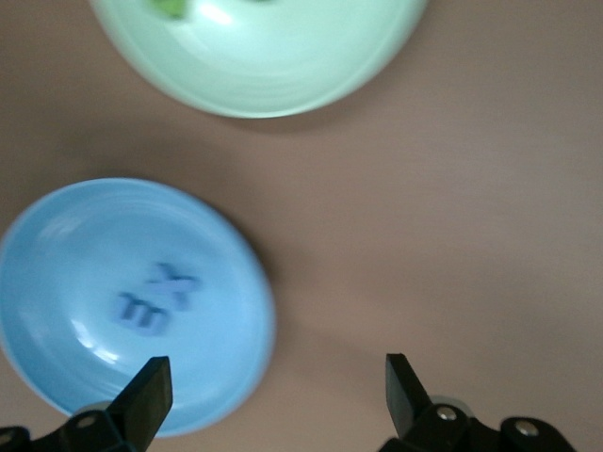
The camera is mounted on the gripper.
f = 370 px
- Depth estimate for point (457, 353), please.
- 275 millimeters or so.
- Depth estimate for point (53, 223), please.
- 253 millimeters or so.
- Depth estimate for point (126, 315), please.
- 276 millimeters or so.
- Depth estimate for point (8, 182), please.
- 261 millimeters or so.
- Depth estimate for point (268, 326), please.
- 273 millimeters or so.
- Depth estimate for point (160, 53), please.
- 234 millimeters or so.
